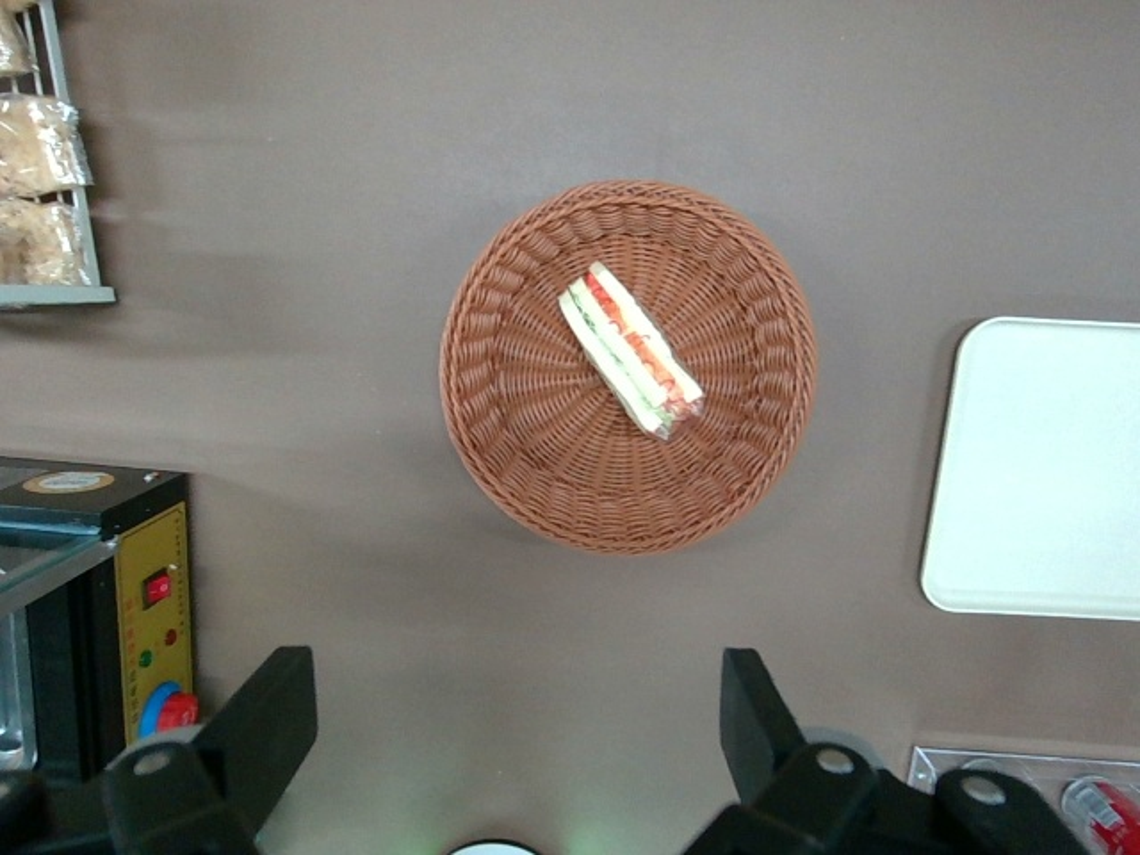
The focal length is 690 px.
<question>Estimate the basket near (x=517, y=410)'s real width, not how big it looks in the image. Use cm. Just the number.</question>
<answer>29.0</answer>
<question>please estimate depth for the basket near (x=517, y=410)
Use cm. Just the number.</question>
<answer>59.0</answer>
